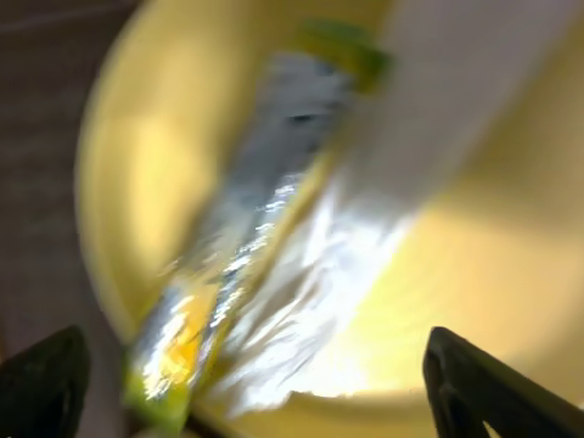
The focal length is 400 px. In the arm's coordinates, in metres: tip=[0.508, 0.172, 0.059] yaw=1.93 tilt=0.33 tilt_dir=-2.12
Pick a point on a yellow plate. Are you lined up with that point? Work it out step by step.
Yellow plate: pixel (516, 269)
Spot straight below the gripper: (280, 294)
Error right in the image: about 0.079 m
Error up in the image: about 0.011 m
Image right, in the arm's axes = (cos(yaw), sin(yaw)) = (cos(1.93), sin(1.93)) = (-0.352, 0.936)
Image up, in the arm's axes = (-sin(yaw), cos(yaw)) = (-0.936, -0.352)
Move = error right * image right + error up * image up = 0.079 * (-0.352, 0.936) + 0.011 * (-0.936, -0.352) = (-0.038, 0.070) m
Goal = tip + move = (0.508, 0.172) + (-0.038, 0.070) = (0.470, 0.242) m
Length of the move = sqrt((-0.038)^2 + 0.070^2) = 0.080 m
Lined up (within 0.02 m)? 0.080 >= 0.02, so no
